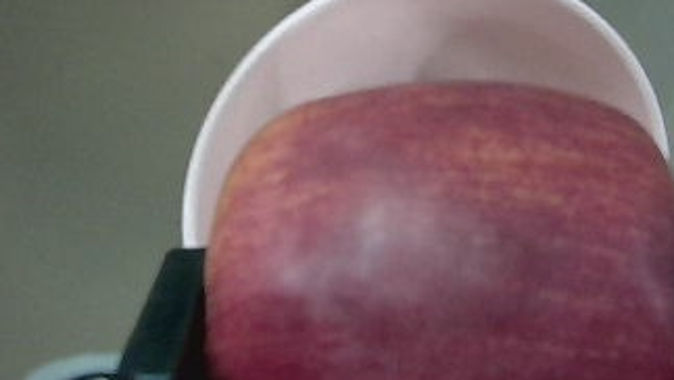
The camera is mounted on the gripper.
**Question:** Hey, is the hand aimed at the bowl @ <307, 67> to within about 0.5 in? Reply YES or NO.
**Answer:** NO

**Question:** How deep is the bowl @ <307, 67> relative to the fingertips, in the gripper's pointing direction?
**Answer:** 8.9 cm

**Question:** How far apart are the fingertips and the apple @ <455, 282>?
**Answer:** 3.3 cm

